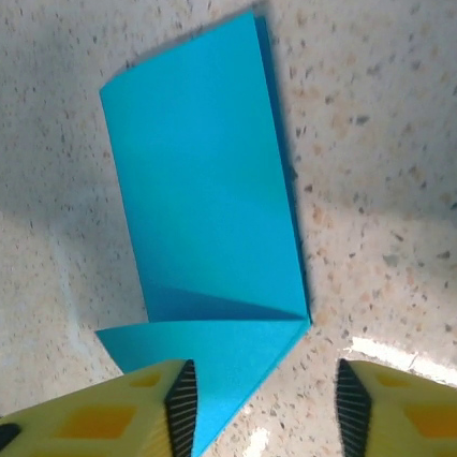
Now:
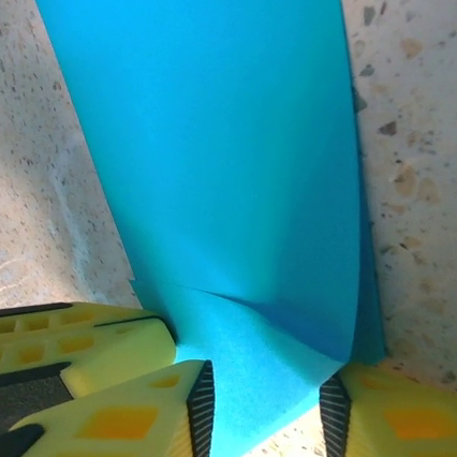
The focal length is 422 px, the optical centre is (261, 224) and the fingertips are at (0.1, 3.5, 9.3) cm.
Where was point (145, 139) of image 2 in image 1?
[168, 194]
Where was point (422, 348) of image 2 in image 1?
[330, 316]
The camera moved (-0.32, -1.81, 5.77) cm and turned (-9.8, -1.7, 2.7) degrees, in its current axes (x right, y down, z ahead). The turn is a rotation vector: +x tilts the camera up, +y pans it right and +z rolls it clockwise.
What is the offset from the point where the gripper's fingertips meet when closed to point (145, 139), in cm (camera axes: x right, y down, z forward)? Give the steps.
Match in image 1: (168, 194)
Lens distortion: small
Corrected for the turn = (168, 194) rotated by (9.8, 1.7, -2.7) degrees = (176, 125)
Shift in x = 176 − 145 = 31 px
Pixels from centre = 176 − 261 = -85 px
Depth = (focal length × move right − pixels from centre × move ahead) / shift = (422 × (-0.32) − (-85) × 5.77) / 31 = (-135.04 − (-490.45)) / 31 = 355.41 / 31 = 11.5 cm
Right of the camera = (x − centre x) × depth / focal length = (145 − 261) × 11.5 / 422 = -3.2 cm
Down from the camera = (y − centre y) × depth / focal length = (139 − 224) × 11.5 / 422 = -2.3 cm
Offset = (right, down, depth) − fingertips = (-3.2, -2.3, 11.5) − (0.1, 3.5, 9.3) = (-3.3, -5.8, 2.2) cm
Between the fingers? no
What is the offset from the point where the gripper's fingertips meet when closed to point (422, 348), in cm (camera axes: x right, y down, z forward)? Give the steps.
Match in image 1: (330, 316)
Lens distortion: small
Corrected for the turn = (330, 316) rotated by (9.8, 1.7, -2.7) degrees = (344, 239)
Shift in y = 239 − 348 = -109 px
Pixels from centre = 239 − 224 = 15 px
Depth = (focal length × move down − pixels from centre × move ahead) / shift = (422 × (-1.81) − 15 × 5.77) / (-109) = (-763.82 − 86.55) / (-109) = -850.37 / (-109) = 7.8 cm
Right of the camera = (x − centre x) × depth / focal length = (422 − 261) × 7.8 / 422 = 3.0 cm
Down from the camera = (y − centre y) × depth / focal length = (348 − 224) × 7.8 / 422 = 2.3 cm
Offset = (right, down, depth) − fingertips = (3.0, 2.3, 7.8) − (0.1, 3.5, 9.3) = (2.9, -1.2, -1.5) cm
Between the fingers? maybe
